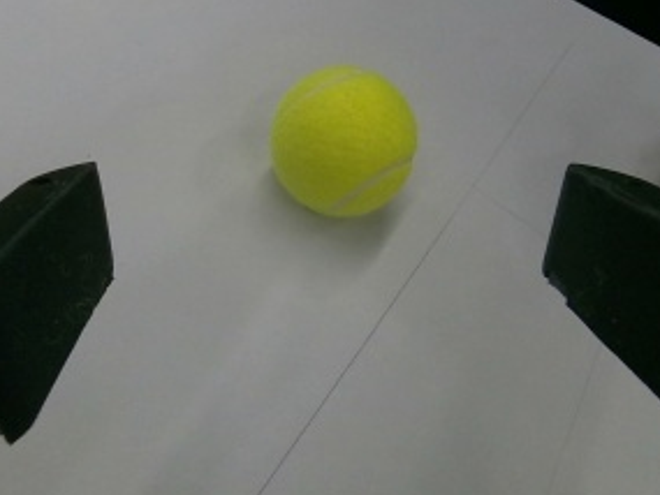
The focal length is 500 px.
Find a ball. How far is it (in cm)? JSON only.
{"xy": [343, 137], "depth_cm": 19.9}
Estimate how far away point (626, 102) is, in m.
0.351
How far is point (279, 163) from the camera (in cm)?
22.1
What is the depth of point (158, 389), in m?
0.189
